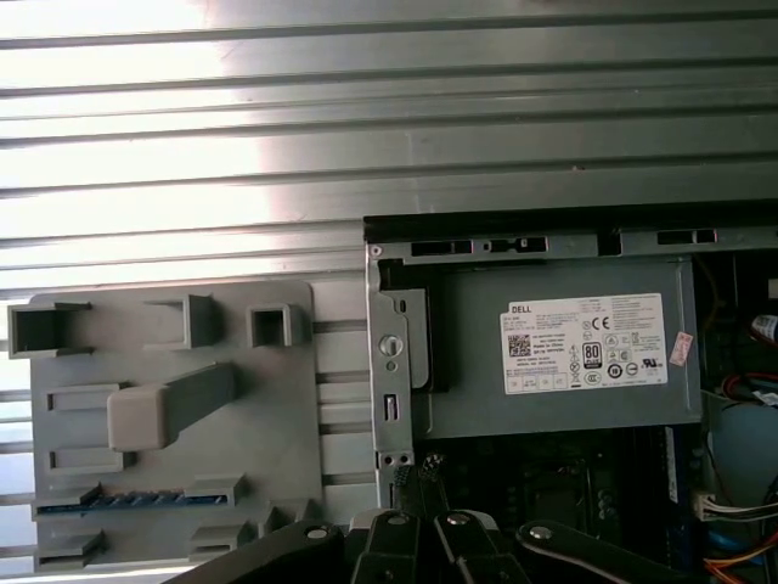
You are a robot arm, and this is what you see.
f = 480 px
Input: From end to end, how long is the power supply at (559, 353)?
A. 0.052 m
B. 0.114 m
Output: B
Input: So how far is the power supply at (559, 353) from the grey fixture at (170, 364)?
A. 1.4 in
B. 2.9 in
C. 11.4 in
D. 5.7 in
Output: C
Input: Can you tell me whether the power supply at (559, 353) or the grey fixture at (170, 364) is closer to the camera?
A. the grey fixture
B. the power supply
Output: B
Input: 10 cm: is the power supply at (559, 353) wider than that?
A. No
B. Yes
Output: A
